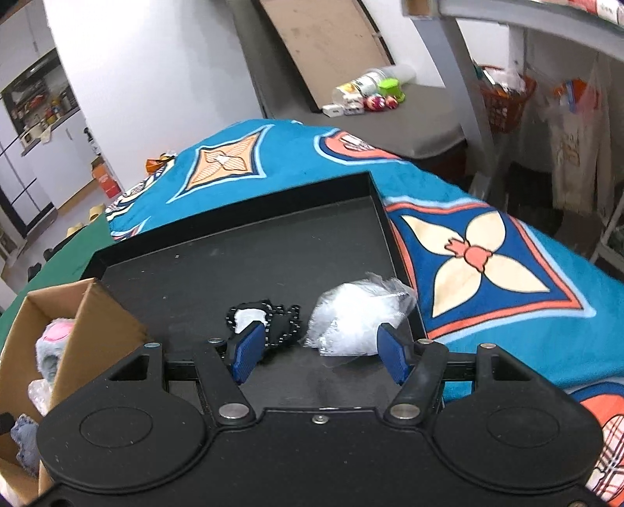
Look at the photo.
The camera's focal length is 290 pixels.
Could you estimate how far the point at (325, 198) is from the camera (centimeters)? 31.5cm
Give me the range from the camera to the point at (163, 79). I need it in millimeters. 1110mm
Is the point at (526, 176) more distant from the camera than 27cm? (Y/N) Y
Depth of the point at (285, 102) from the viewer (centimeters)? 66.0cm
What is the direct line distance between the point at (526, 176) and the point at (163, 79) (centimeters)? 157.1cm
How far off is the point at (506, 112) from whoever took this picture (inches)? 15.0in
